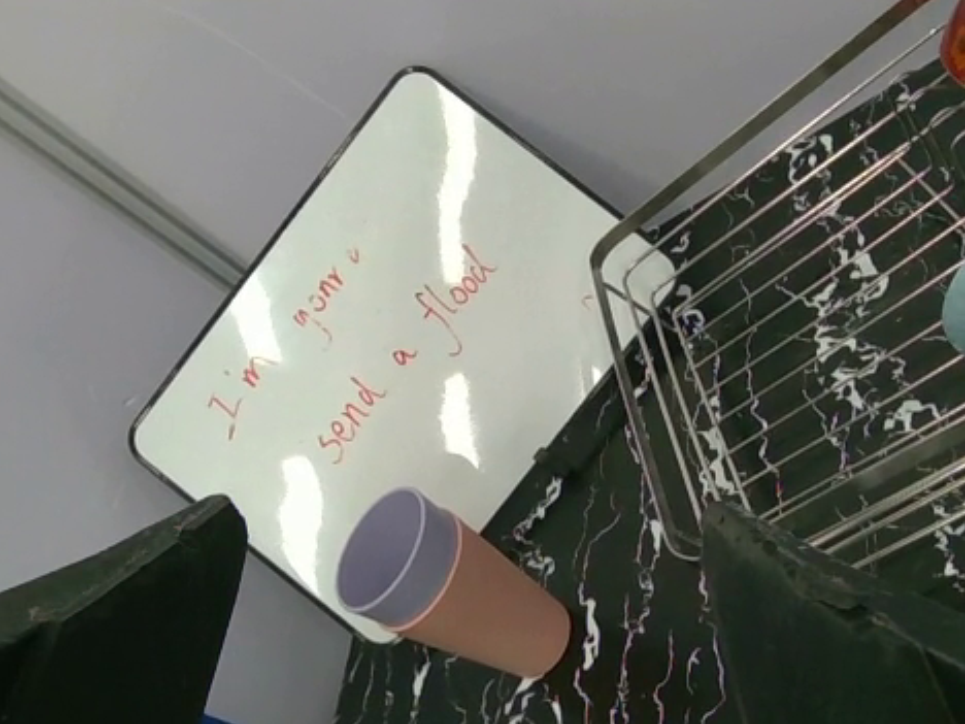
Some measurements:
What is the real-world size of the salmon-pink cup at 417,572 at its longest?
0.173 meters
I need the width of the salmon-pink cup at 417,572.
0.075 meters
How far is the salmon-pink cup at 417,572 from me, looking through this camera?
0.488 meters
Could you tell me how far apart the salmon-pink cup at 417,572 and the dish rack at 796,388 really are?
0.286 meters
